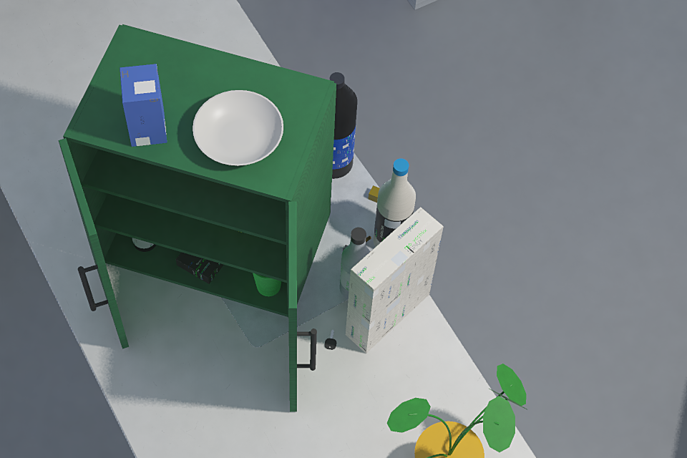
### How wide does the bowl at (237,127) measure?
0.16 meters

### If you stretched a string from the bowl at (237,127) straight to the bottle at (393,202), how long would it be?
0.40 meters

